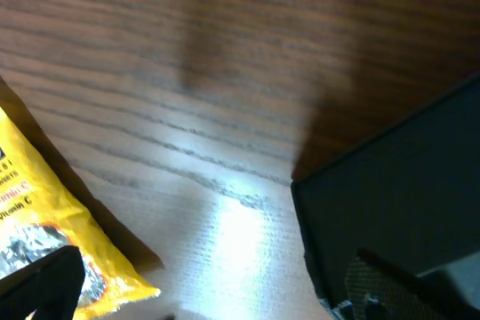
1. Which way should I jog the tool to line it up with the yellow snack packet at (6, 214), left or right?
left
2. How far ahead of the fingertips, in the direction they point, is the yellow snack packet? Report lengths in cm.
6.6 cm
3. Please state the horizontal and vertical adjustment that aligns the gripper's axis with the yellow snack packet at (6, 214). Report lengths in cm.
12.1 cm left, 3.1 cm down
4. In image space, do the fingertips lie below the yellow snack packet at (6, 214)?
yes
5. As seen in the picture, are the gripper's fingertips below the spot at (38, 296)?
no
